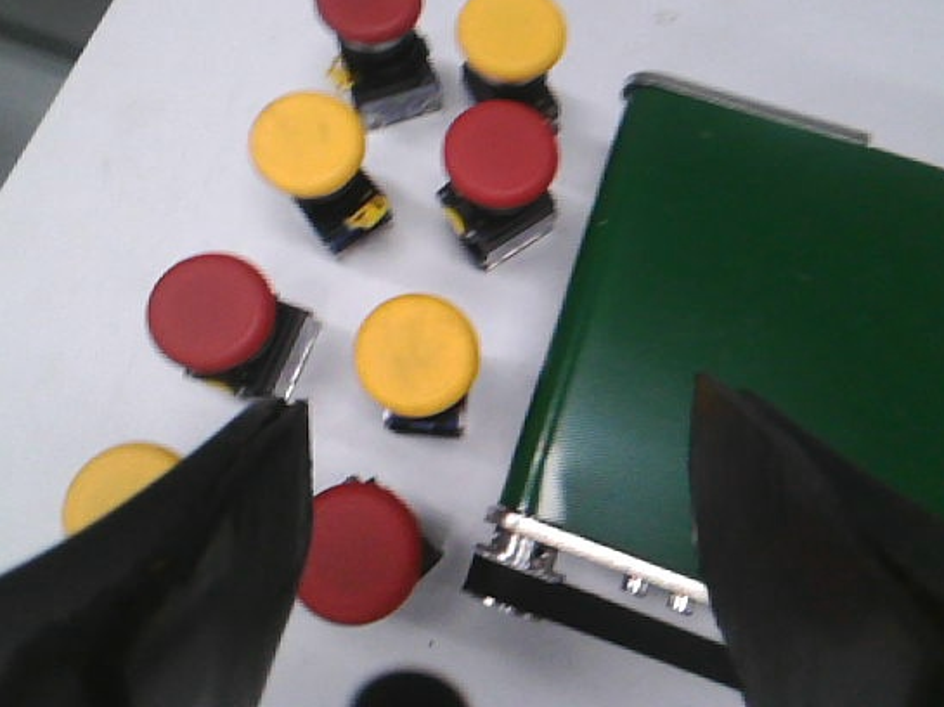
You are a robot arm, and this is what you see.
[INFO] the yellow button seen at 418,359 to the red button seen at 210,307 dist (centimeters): 6.6
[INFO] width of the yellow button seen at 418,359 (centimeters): 3.7
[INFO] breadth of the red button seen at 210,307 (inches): 1.4
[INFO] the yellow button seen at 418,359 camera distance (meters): 0.254
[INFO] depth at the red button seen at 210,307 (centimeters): 25.9
